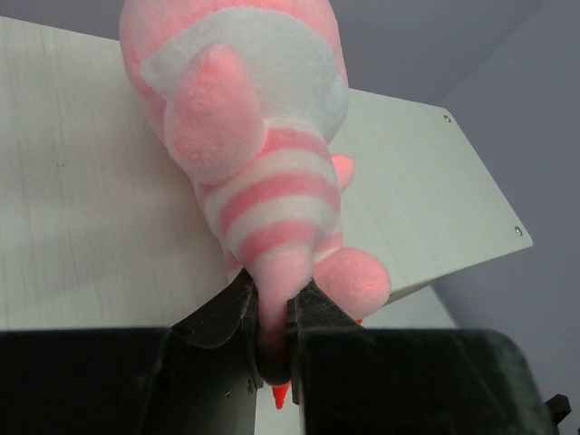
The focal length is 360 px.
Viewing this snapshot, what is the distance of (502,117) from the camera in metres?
0.675

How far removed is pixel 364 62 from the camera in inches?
18.46

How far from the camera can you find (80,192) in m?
0.161

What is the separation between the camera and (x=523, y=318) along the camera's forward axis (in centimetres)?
73.6

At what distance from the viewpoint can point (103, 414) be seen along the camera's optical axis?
2.9cm

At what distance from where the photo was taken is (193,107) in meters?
0.114

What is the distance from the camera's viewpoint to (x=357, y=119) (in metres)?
0.326

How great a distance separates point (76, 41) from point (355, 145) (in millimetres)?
208

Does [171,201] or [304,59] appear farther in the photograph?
[171,201]

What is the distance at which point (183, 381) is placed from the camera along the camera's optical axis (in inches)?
1.43

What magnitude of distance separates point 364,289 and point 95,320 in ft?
0.345

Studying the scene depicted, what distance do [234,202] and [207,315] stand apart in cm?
5.0

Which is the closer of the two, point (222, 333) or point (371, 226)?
point (222, 333)

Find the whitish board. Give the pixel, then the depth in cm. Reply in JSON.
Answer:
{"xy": [91, 181], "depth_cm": 16.6}

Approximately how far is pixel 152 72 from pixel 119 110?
8.9cm

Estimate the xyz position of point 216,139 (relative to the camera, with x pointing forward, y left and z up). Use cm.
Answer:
(11.9, 2.6, 2.8)

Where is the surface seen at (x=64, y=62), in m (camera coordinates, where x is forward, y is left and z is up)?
(0.191, 0.124, 0.087)
